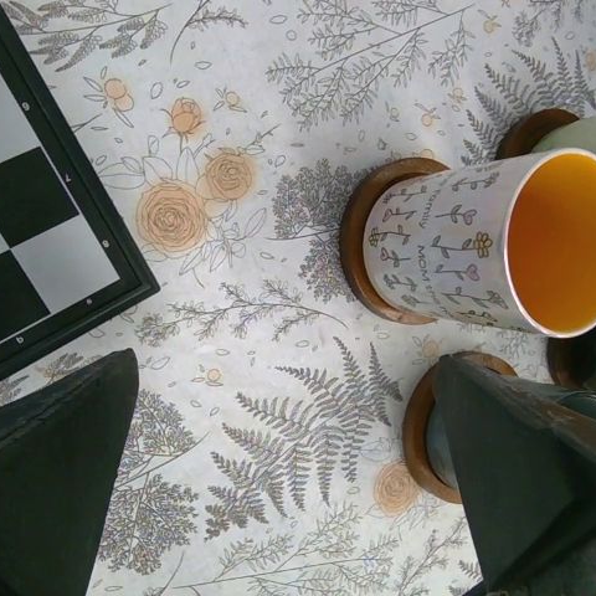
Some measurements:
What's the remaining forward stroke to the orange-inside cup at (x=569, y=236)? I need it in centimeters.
Roughly 12.7 cm.
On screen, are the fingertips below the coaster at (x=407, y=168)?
Yes.
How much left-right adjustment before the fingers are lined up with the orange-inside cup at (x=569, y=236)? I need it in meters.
Right: 0.147 m.
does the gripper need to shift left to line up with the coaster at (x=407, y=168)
No.
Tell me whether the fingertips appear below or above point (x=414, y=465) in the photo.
Above.
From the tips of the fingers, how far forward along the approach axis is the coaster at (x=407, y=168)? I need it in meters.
Roughly 0.204 m.
